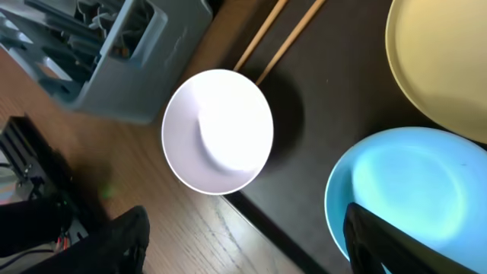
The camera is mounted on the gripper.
planar TCP move to the chopsticks at (293, 39) (centimeters):
right by 5.3 and up by 5.6
fingertip-nearest of the blue bowl at (412, 189), the plate at (446, 62):
blue bowl
the white bowl at (219, 131) lateral side relative to the gripper:
left
forward gripper travel left to the chopsticks at (293, 39) (centimeters):
20.6
